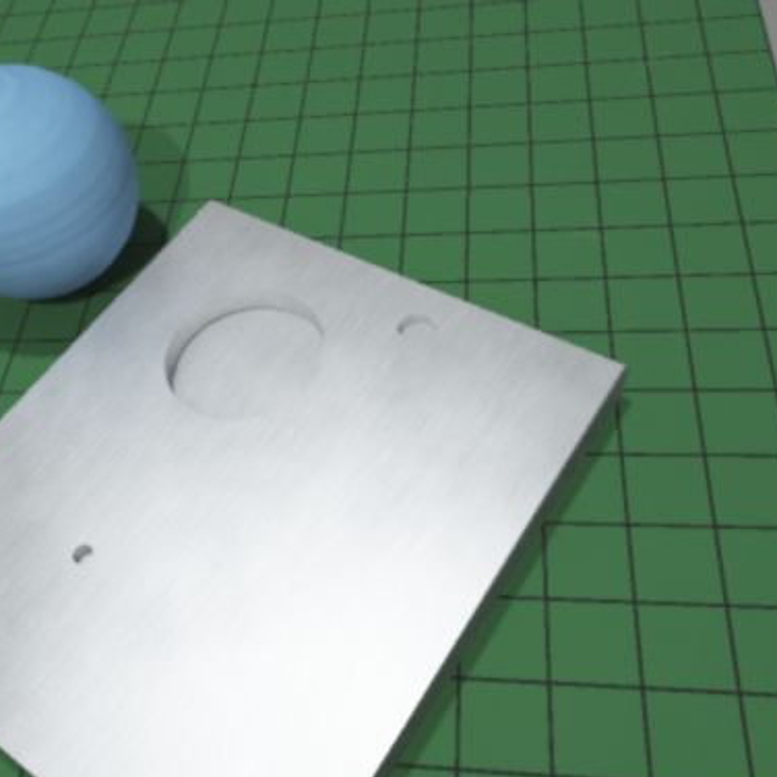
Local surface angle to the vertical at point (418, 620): 90 degrees
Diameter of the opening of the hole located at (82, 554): 0.5 cm
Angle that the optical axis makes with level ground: 54 degrees
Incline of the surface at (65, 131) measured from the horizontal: 49 degrees
